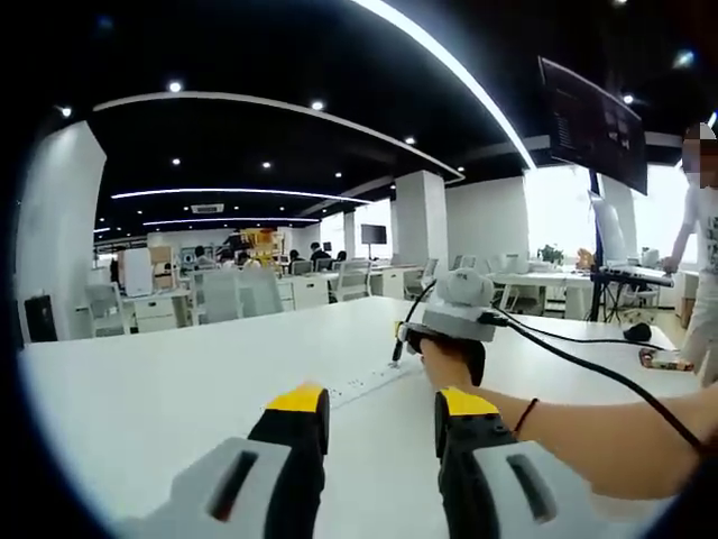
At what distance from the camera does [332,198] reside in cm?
526.6

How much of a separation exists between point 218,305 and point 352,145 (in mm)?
3427

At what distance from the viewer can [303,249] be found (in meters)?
5.840

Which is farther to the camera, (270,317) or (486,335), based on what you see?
(270,317)

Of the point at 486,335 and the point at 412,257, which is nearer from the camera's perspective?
the point at 486,335

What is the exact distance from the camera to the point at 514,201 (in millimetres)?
4083

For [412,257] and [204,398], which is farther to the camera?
[412,257]

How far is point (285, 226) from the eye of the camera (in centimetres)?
566.6

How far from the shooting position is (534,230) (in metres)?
3.789

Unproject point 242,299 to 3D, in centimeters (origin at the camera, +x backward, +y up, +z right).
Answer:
(-117.0, -13.0, -75.5)

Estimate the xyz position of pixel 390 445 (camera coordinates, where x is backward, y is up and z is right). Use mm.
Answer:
(-205, -180, 14)

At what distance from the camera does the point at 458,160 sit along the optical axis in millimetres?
4012

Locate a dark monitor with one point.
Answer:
(591, 121)

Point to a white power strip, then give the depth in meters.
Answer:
(365, 384), 0.339 meters

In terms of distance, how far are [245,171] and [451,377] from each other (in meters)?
4.925

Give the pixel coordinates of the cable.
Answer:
(586,365)

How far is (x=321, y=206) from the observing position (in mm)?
5590

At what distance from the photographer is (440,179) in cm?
433.0

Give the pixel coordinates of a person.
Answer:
(701, 225)

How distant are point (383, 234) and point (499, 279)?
8.993 ft

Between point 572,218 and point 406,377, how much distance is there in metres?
4.568
